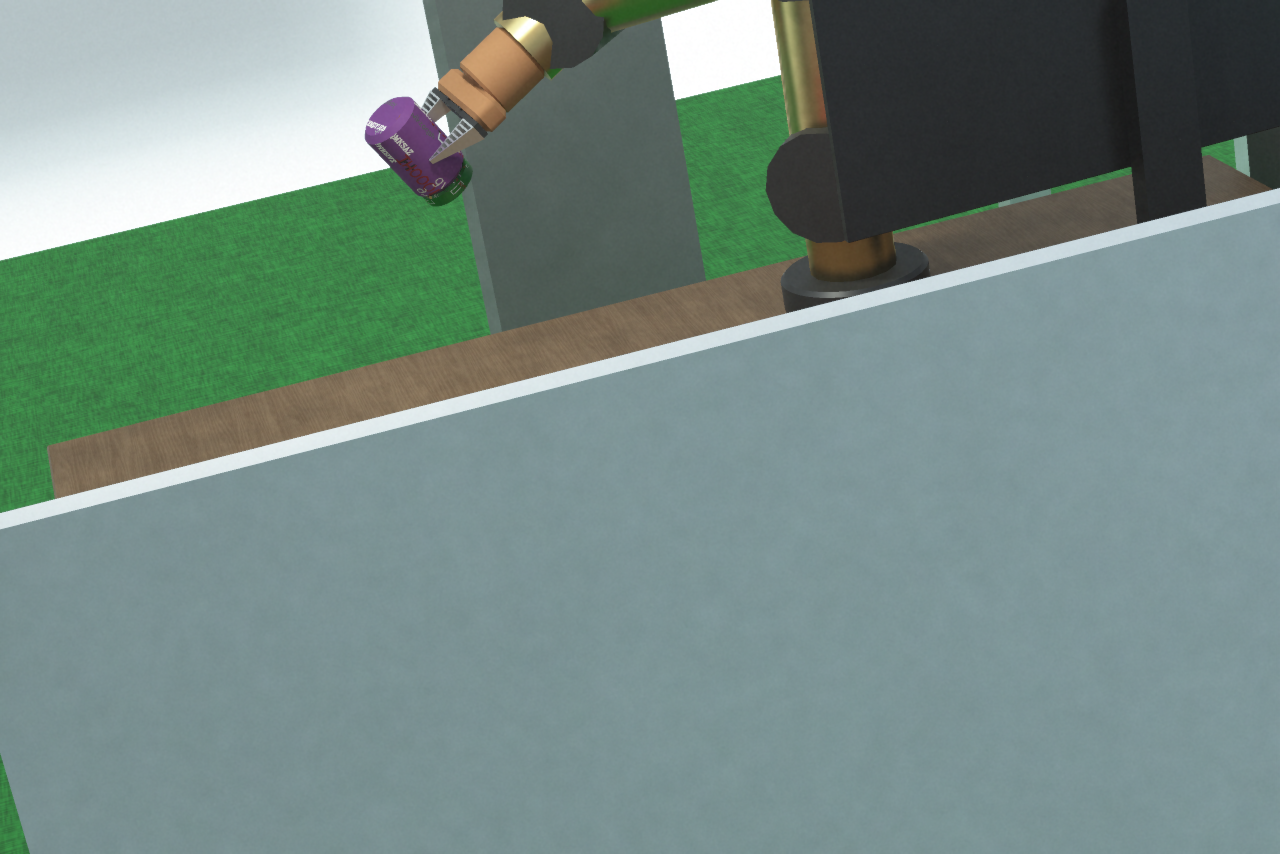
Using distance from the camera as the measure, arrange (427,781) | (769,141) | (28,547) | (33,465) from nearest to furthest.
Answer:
1. (28,547)
2. (427,781)
3. (33,465)
4. (769,141)

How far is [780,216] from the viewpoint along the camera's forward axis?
2.464m

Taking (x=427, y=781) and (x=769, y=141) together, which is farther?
(x=769, y=141)

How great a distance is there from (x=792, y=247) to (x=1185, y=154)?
10.111ft

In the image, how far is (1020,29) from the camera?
229.0 centimetres

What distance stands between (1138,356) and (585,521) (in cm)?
28.8

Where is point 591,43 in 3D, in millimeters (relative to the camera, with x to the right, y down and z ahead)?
(-46, -362, 2584)

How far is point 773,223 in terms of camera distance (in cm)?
557.8

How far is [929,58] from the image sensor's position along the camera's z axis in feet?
7.459

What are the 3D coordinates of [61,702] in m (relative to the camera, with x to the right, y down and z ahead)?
(-0.269, 0.128, 1.272)

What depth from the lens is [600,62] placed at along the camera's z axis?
3322mm

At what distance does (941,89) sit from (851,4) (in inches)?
4.42

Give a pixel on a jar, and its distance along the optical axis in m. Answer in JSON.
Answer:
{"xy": [413, 149], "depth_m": 2.594}

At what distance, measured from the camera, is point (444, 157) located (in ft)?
8.522

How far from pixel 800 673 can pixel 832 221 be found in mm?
1128

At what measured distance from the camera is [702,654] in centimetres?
134.9

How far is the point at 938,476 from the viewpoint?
1.349m

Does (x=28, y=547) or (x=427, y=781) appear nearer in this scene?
(x=28, y=547)
